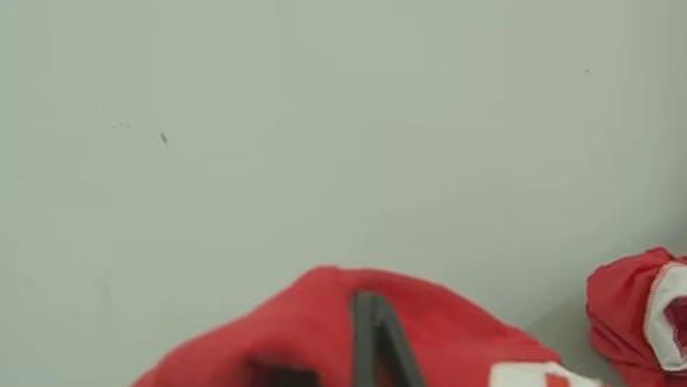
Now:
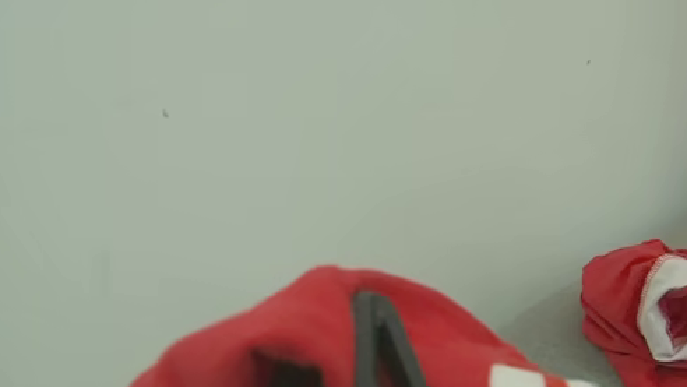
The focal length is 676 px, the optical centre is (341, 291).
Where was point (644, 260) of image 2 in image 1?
[648, 269]
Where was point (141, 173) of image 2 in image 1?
[139, 196]
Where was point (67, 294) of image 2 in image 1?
[67, 319]
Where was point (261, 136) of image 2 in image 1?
[259, 155]
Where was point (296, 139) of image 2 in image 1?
[294, 157]
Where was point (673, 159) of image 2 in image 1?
[674, 167]
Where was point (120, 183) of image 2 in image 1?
[118, 207]
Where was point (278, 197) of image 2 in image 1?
[277, 216]
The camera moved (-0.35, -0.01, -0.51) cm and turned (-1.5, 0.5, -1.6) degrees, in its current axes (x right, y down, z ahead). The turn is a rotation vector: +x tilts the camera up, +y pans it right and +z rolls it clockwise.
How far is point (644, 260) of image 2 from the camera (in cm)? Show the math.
Match in image 1: (648, 269)
Lens distortion: small
Corrected for the turn = (648, 269) rotated by (1.5, -0.5, 1.6) degrees = (642, 260)
Parallax in x = 642 - 644 = -2 px, too small to triangulate
Estimated depth: about 54.8 cm
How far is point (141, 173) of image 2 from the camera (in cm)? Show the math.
Match in image 1: (139, 196)
Lens distortion: small
Corrected for the turn = (139, 196) rotated by (1.5, -0.5, 1.6) degrees = (135, 172)
Parallax in x = 135 - 141 = -6 px, too small to triangulate
Estimated depth: about 56.9 cm
